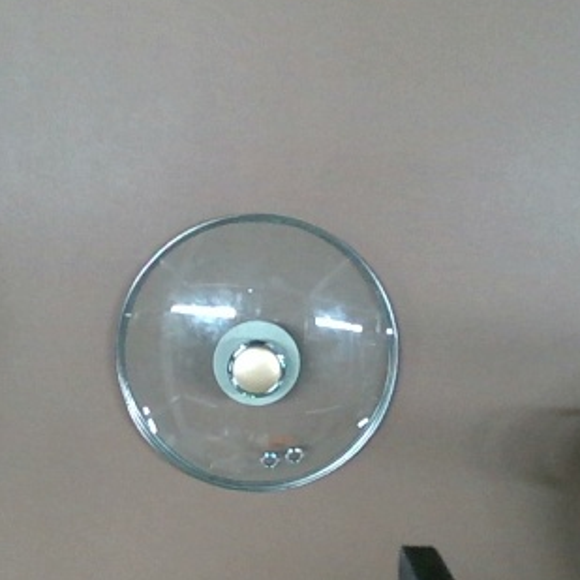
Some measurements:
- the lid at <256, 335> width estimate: 238 mm
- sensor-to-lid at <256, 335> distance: 584 mm
